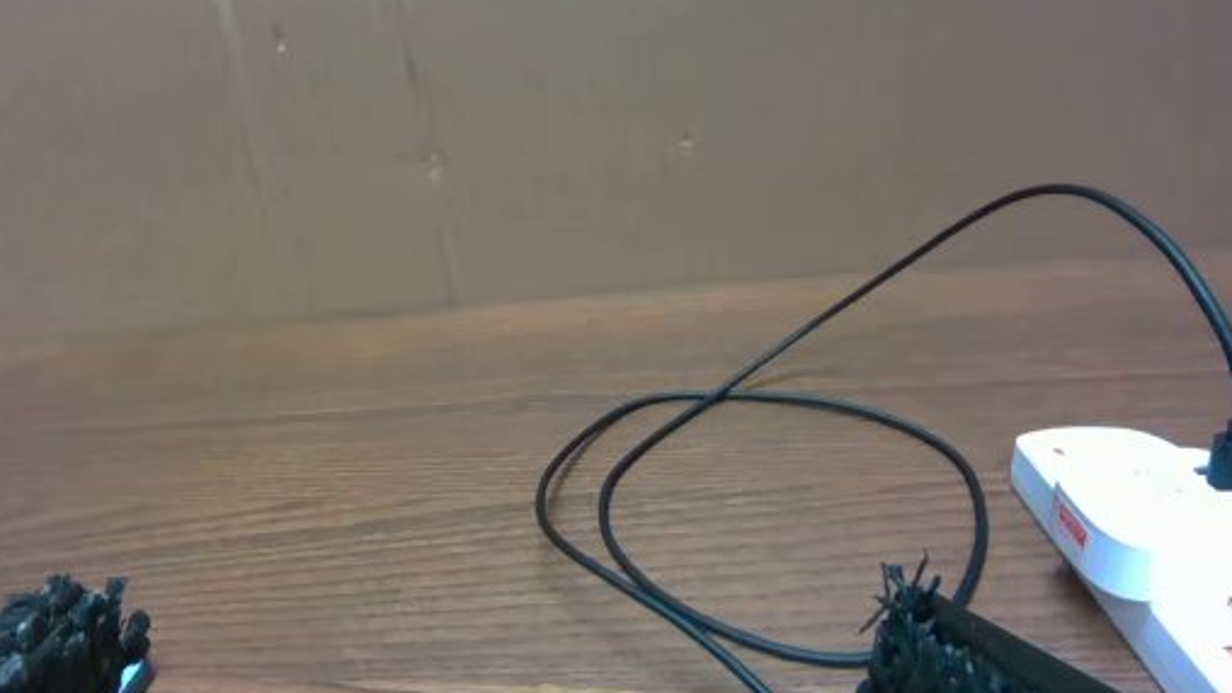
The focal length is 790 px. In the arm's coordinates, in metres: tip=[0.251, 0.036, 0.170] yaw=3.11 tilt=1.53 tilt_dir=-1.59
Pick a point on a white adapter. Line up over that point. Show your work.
White adapter: pixel (1170, 543)
Where the gripper would land: below the picture
Error right in the picture ≈ 0.199 m
Error up in the picture ≈ 0.130 m
Picture right, in the arm's axes = (cos(yaw), sin(yaw)) = (cos(3.11), sin(3.11)) = (-1.000, 0.032)
Picture up, in the arm's axes = (-sin(yaw), cos(yaw)) = (-0.032, -1.000)
Move = error right × picture right + error up × picture up = 0.199 × (-1.000, 0.032) + 0.130 × (-0.032, -1.000) = (-0.203, -0.124) m
Target = tip + move = (0.251, 0.036) + (-0.203, -0.124) = (0.048, -0.088) m
Length of the move = √((-0.203)² + (-0.124)²) = 0.238 m
Already lined up (within 0.02 m)? 0.238 ≥ 0.02, so no
